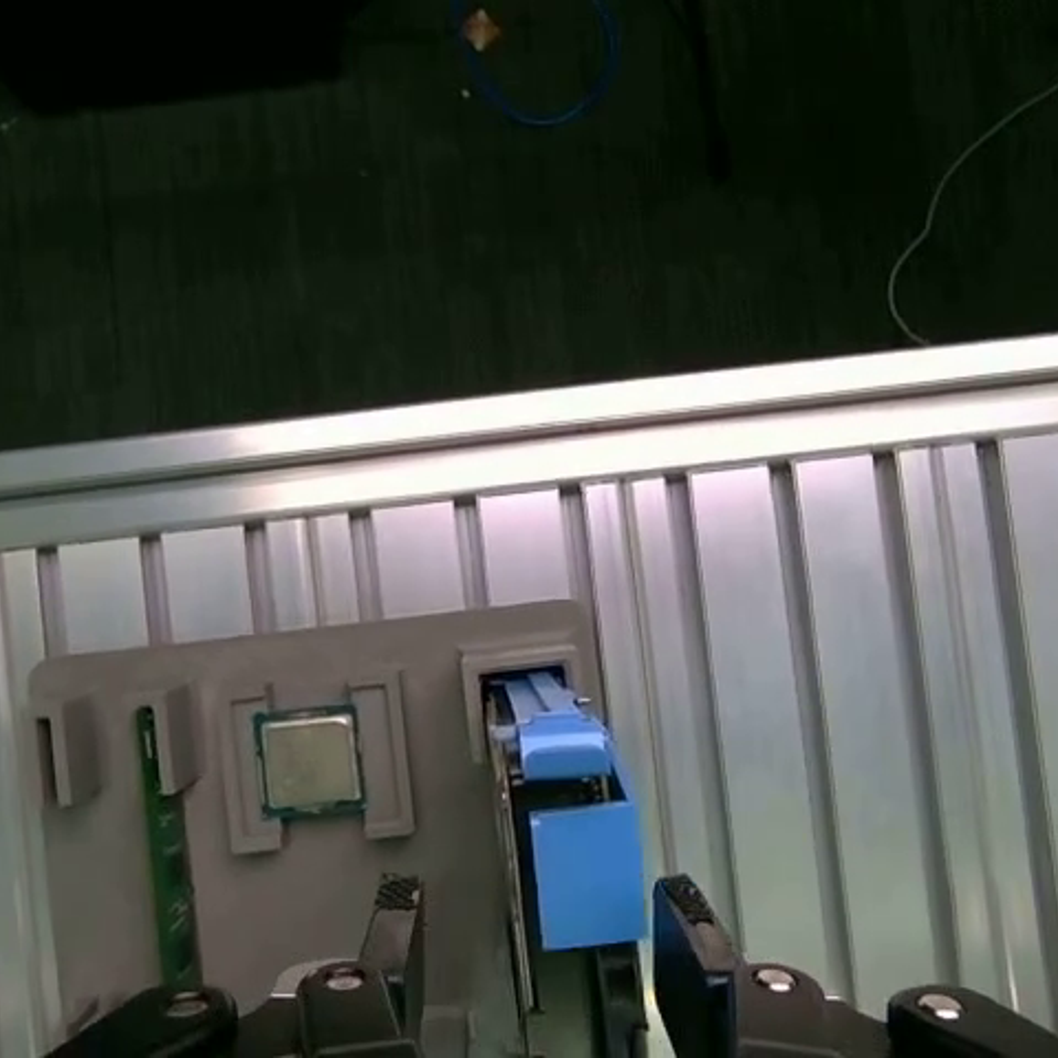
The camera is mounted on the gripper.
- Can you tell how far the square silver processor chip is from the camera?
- 12 in
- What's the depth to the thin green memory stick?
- 12 in
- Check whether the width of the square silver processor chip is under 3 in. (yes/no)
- yes
